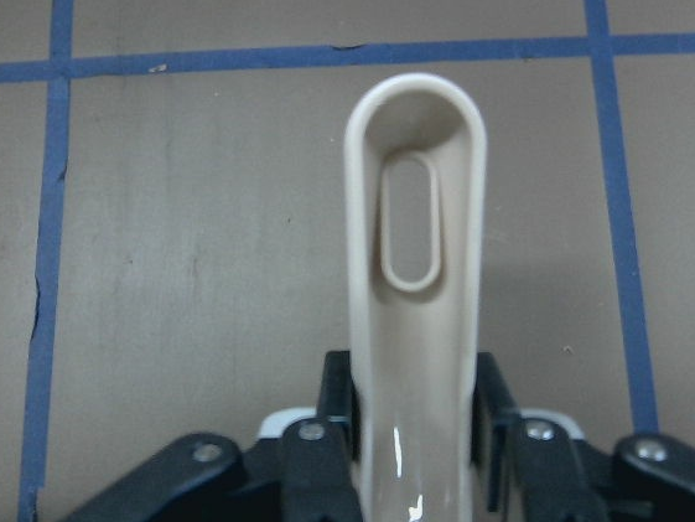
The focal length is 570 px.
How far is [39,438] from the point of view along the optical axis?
0.754 ft

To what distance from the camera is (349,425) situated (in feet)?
0.385

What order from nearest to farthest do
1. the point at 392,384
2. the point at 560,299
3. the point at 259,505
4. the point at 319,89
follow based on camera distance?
the point at 259,505 → the point at 392,384 → the point at 560,299 → the point at 319,89

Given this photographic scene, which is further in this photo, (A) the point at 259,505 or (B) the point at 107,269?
(B) the point at 107,269

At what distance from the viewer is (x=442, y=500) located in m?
0.158

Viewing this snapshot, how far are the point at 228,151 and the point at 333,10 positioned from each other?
8.1 centimetres

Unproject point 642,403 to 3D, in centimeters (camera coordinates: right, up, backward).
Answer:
(11.3, -5.5, -21.7)

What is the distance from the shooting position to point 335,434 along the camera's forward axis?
4.18 inches

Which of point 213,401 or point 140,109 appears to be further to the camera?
point 140,109

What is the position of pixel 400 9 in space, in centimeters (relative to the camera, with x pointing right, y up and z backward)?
(2.4, 11.4, -25.8)

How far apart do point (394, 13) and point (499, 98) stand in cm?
6.2

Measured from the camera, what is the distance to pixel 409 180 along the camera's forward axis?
239mm

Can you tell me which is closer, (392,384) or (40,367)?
(392,384)

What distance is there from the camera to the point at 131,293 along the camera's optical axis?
239mm

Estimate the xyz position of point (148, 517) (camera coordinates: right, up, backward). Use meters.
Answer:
(-0.029, -0.038, -0.086)

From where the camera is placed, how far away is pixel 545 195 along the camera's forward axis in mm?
236

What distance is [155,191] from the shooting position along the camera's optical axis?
247 mm

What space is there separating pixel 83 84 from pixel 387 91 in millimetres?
184

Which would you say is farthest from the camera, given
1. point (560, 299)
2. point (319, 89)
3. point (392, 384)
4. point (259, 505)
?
point (319, 89)

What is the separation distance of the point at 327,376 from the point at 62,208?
0.556 ft

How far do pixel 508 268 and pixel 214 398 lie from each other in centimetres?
12.8

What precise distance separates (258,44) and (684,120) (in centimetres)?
18.9

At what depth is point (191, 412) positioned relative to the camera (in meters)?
0.228
